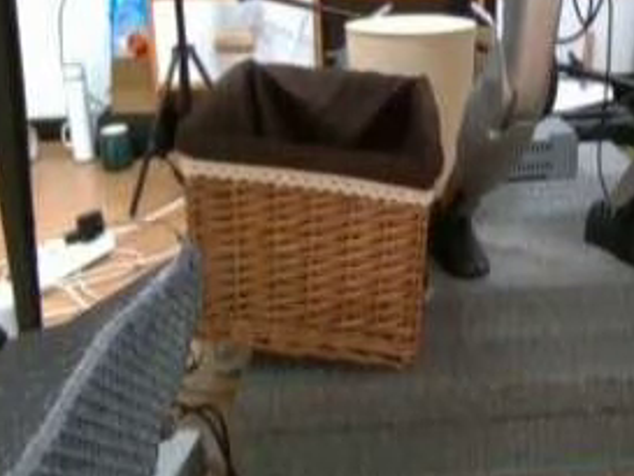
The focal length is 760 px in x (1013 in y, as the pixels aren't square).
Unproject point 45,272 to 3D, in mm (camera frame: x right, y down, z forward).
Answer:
(-534, 53, 1631)

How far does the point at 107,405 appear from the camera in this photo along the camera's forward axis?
99 millimetres

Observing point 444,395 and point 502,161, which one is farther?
point 502,161

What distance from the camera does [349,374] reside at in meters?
0.957

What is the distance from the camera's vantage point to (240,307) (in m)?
0.980

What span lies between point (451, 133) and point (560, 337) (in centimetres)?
42.9

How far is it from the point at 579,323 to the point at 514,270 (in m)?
0.185

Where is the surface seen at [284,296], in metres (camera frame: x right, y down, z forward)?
(-0.036, 0.054, 0.968)

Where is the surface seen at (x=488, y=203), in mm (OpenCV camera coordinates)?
(337, -52, 1442)

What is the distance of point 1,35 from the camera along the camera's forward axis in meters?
0.950

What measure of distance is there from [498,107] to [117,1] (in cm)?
170.3

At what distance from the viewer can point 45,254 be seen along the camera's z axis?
1.665m

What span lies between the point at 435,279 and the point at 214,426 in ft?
1.201

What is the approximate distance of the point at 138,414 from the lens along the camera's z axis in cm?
10.7

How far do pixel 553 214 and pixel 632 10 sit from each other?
111.5 centimetres

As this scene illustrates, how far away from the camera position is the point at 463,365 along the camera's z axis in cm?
95.1

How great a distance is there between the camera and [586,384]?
0.890m

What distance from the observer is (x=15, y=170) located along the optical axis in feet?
3.294

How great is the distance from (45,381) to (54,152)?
2.617 m
